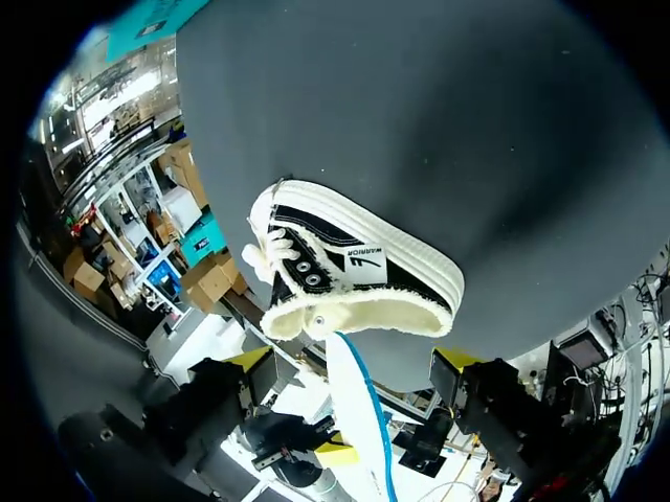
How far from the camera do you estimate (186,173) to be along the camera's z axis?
104.7cm

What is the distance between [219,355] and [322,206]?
3.253 meters

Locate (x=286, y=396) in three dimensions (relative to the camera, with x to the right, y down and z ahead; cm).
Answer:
(-80.3, 166.2, 236.7)

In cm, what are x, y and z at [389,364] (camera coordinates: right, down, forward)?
(9.4, 22.7, 46.9)

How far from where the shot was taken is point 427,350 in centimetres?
32.4

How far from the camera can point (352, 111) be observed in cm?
14.0

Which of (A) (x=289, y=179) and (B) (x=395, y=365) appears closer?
(A) (x=289, y=179)

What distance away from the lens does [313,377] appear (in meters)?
1.369

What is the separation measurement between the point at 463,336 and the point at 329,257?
199 millimetres

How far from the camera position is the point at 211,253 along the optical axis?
5.794ft

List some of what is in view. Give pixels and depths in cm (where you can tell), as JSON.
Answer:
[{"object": "insole", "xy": [361, 413]}, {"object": "shoe", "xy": [351, 267], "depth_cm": 17.7}]

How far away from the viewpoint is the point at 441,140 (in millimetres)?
121

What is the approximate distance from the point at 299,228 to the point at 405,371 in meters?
0.415

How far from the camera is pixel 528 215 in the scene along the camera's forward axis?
114 millimetres

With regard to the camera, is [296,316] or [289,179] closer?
[296,316]

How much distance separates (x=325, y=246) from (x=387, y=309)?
0.089 meters

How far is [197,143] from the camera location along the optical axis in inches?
12.21

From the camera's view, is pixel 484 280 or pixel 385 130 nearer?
pixel 385 130
